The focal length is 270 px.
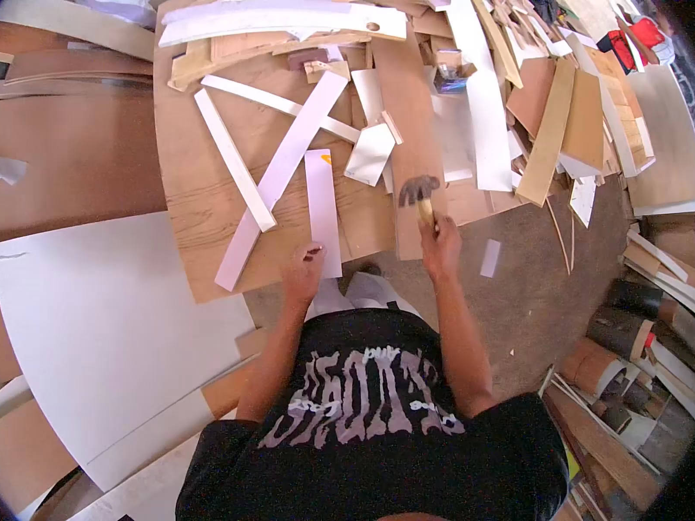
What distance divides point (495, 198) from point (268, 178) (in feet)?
2.01

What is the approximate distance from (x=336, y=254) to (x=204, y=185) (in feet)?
1.27

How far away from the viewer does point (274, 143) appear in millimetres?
579

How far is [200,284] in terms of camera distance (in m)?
0.63

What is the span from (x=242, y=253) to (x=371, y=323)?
13.09 inches

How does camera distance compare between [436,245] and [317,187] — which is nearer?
[436,245]

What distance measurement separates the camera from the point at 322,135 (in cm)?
58.5

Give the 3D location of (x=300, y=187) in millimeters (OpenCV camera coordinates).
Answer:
(-111, -175, 612)

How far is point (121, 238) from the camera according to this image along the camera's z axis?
869 mm

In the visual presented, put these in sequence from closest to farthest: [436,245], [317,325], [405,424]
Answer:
1. [405,424]
2. [436,245]
3. [317,325]

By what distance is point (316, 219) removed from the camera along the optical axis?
0.61 m

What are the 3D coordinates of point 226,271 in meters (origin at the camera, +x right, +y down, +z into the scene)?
(-0.294, 0.028, 0.602)

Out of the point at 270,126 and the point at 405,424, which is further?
the point at 270,126

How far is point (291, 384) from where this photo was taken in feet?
1.34

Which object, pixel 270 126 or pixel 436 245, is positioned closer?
pixel 436 245

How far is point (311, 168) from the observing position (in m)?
0.60

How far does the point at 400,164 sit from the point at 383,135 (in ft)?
0.26

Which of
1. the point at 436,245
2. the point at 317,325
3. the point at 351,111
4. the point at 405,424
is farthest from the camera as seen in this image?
the point at 351,111

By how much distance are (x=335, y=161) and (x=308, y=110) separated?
0.470ft

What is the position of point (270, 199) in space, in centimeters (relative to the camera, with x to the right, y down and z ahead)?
(-17.6, -14.1, 58.3)

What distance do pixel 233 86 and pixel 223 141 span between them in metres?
0.19

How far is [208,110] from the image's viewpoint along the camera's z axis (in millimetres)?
536

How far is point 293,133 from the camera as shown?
1.836 feet
